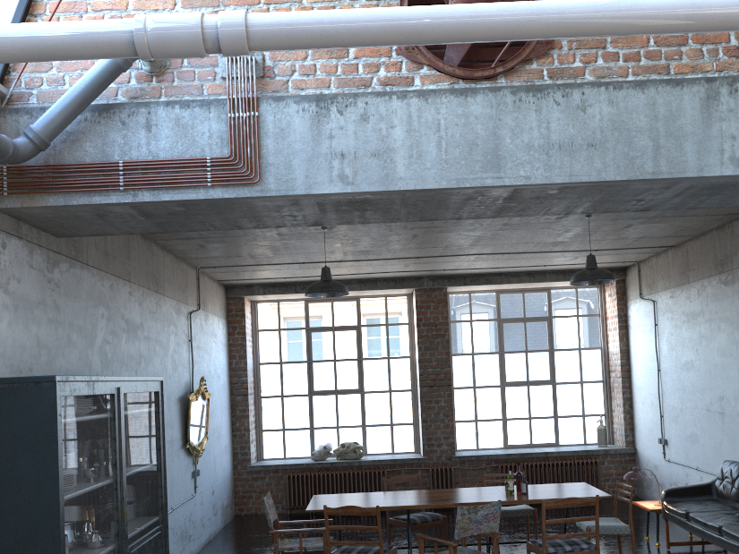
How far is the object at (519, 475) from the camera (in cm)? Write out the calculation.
Edge pixels: (519, 462), (519, 491)
True size ~ 31.5 cm
Apparent size = 491 - 462 = 29 px
Focal length ~ 790 px
Depth = focal length * true size / apparent size = 790 * 31.5 / 29 = 858.1 cm
